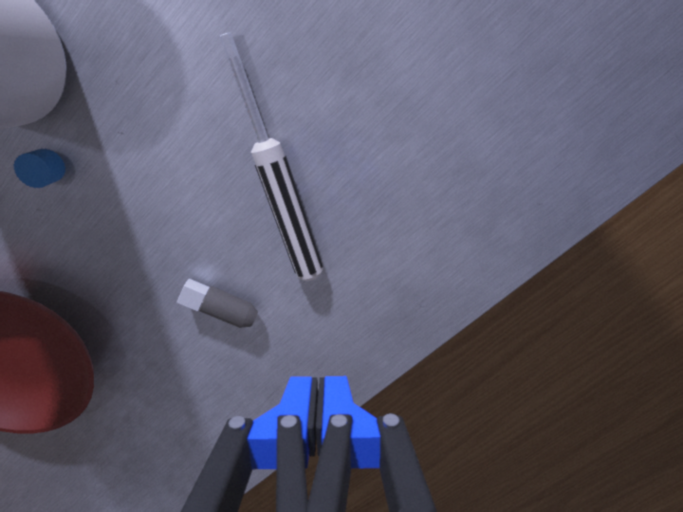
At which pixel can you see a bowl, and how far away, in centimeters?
(40, 368), 27.5 centimeters

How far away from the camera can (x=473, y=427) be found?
4.015 ft

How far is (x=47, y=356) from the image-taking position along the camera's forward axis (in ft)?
0.890

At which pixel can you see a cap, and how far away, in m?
(39, 168), 0.213 m

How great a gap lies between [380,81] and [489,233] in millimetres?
106

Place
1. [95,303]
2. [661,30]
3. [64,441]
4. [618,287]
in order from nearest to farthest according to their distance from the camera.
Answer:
[661,30], [95,303], [64,441], [618,287]

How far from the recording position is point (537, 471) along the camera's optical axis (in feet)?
4.286

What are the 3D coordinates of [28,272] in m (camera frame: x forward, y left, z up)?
(0.251, 0.184, -0.010)

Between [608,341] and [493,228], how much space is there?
1.083 metres

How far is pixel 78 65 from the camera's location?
20.7 centimetres

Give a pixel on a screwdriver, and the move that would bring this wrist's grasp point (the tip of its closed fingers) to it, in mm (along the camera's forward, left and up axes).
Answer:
(277, 180), offset (67, 25, 85)

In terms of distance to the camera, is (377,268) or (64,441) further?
(64,441)

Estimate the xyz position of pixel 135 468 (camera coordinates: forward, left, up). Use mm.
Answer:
(319, 154, -159)

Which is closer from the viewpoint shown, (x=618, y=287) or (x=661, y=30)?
(x=661, y=30)

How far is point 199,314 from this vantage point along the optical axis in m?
0.266

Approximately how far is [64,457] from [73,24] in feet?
0.952

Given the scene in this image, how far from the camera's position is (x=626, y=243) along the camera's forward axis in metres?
0.997

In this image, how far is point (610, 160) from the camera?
0.233 m

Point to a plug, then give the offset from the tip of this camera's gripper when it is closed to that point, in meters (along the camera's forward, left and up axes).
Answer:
(217, 303), offset (0.097, 0.063, 0.019)

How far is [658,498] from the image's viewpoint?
1372 mm

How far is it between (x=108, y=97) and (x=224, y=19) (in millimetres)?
70
